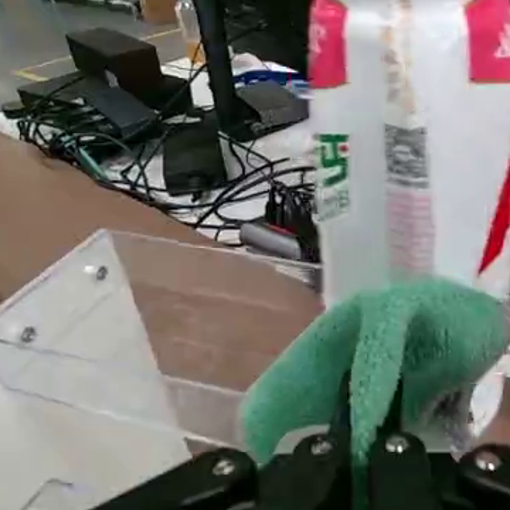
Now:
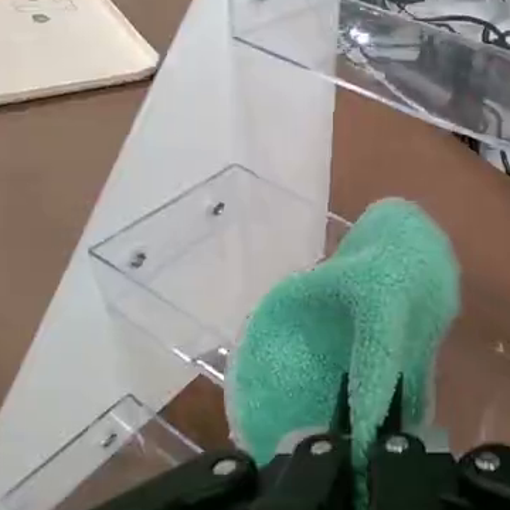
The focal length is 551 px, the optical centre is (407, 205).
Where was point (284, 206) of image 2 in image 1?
[127, 471]
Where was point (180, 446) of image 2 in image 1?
out of view
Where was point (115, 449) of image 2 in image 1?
out of view
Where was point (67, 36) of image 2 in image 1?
out of view
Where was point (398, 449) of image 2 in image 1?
on the gripper
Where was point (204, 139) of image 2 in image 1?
[3, 481]
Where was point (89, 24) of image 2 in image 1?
out of view
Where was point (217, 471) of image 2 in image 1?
on the gripper
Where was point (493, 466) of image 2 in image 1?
on the gripper
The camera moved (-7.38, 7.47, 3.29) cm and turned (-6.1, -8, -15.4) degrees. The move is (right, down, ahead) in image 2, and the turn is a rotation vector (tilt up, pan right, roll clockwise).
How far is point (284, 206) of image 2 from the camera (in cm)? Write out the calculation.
Match in image 1: (127, 471)
Lens distortion: small
Without the rotation = (127, 471) rotated by (6.1, 8, 15.4) degrees = (179, 324)
Disparity in y = 324 - 206 = 118 px
Pixels from centre = 324 - 205 = 119 px
Depth = (focal length * move down - pixels from centre * move ahead) / disparity = (551 * 7.47 - 119 * 3.29) / 118 = (4115.97 - 391.51) / 118 = 3724.46 / 118 = 31.6 cm
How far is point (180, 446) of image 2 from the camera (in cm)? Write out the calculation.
Match in image 1: out of view, so can't triangulate
Estimated depth: about 26.9 cm
